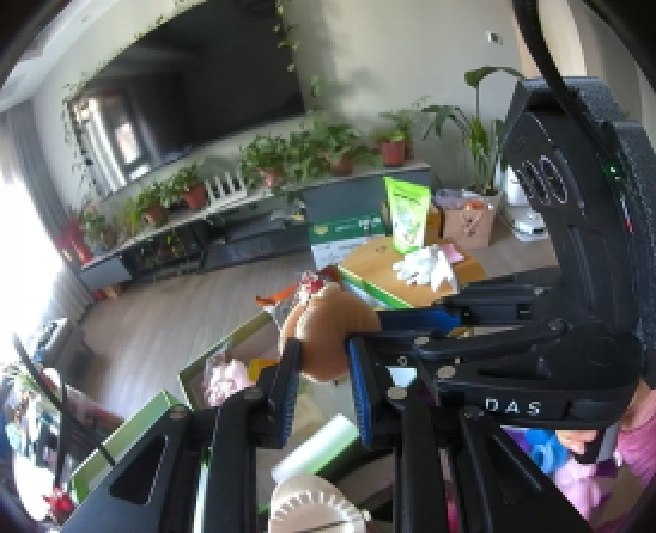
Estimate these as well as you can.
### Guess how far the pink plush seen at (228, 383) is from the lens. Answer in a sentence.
The distance between the lens and the pink plush seen at (228, 383) is 23.4 centimeters.

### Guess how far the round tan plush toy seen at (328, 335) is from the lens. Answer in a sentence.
The camera sees the round tan plush toy seen at (328, 335) at a depth of 11.4 centimeters.

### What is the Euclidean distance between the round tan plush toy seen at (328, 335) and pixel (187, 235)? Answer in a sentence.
The distance separating the round tan plush toy seen at (328, 335) and pixel (187, 235) is roughly 148.5 centimeters.

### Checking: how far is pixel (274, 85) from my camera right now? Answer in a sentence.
From the viewpoint of this photo, pixel (274, 85) is 99.9 centimeters away.

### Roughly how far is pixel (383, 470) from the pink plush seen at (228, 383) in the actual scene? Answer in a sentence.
Pixel (383, 470) and the pink plush seen at (228, 383) sit about 18.7 centimeters from each other.

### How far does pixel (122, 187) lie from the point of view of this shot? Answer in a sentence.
Relative to the camera, pixel (122, 187) sits at a depth of 124.6 centimeters.

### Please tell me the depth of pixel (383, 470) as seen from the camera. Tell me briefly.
Measured from the camera, pixel (383, 470) is 20.1 centimeters away.

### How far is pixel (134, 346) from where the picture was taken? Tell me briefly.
The distance between the lens and pixel (134, 346) is 113.0 centimeters.

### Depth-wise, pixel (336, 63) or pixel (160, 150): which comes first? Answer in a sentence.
When pixel (336, 63) and pixel (160, 150) are compared by distance to the camera, the closer is pixel (336, 63).

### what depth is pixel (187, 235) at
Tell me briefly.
The camera sees pixel (187, 235) at a depth of 132.0 centimeters.

